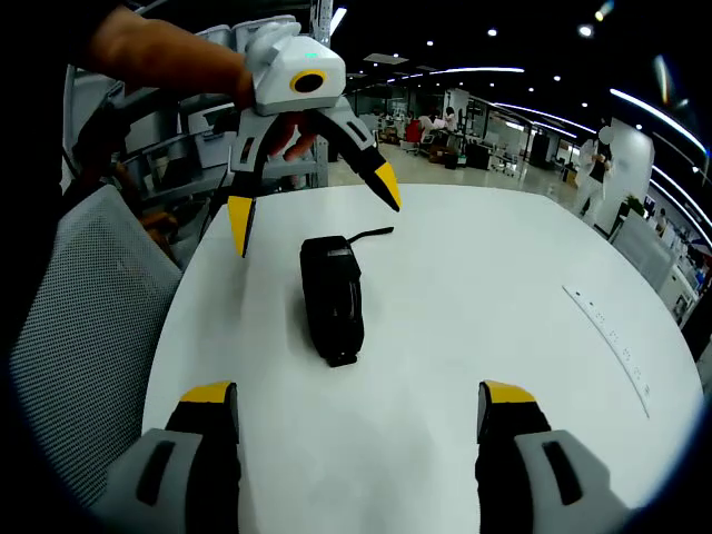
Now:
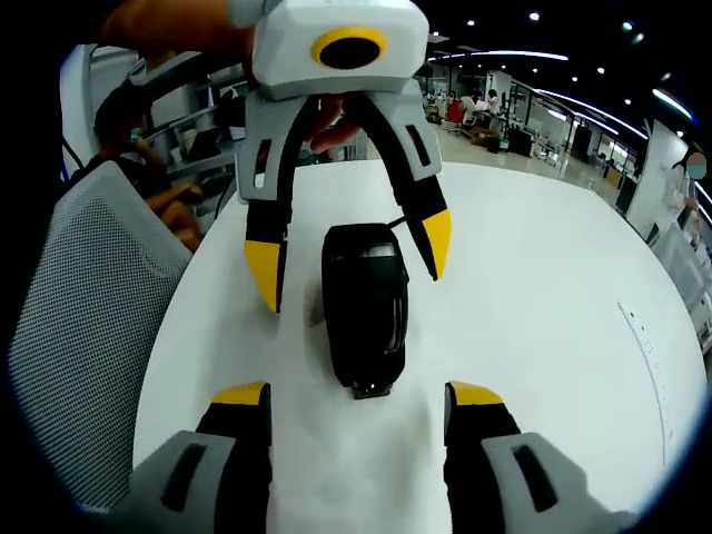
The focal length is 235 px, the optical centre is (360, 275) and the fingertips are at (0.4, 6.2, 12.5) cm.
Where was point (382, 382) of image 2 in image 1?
[350, 349]
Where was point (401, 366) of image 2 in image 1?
[361, 335]
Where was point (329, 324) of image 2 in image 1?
[308, 310]
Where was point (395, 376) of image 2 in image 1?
[359, 345]
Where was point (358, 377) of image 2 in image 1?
[332, 346]
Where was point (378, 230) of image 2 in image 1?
[338, 239]
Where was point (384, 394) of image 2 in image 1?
[353, 361]
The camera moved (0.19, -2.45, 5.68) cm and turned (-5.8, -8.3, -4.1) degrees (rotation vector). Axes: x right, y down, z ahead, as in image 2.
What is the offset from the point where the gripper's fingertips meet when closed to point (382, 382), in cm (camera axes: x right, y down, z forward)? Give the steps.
Match in image 1: (350, 349)
Lens distortion: too large to triangulate
Depth ≈ 13.2 cm
Right of the camera ≈ 1.4 cm
Down from the camera ≈ 6.5 cm
From the fingertips = (right, down, depth) − fingertips = (1.4, 6.5, 13.2) − (0.4, 6.2, 12.5) = (1.0, 0.3, 0.7) cm
Is that point where the fingertips would close? maybe
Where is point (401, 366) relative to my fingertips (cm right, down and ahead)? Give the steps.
Match in image 1: (361, 335)
Lens distortion: too large to triangulate
Depth ≈ 13.3 cm
Right of the camera ≈ 2.5 cm
Down from the camera ≈ 5.5 cm
From the fingertips = (right, down, depth) − fingertips = (2.5, 5.5, 13.3) − (0.4, 6.2, 12.5) = (2.1, -0.7, 0.8) cm
Is that point where the fingertips would close? maybe
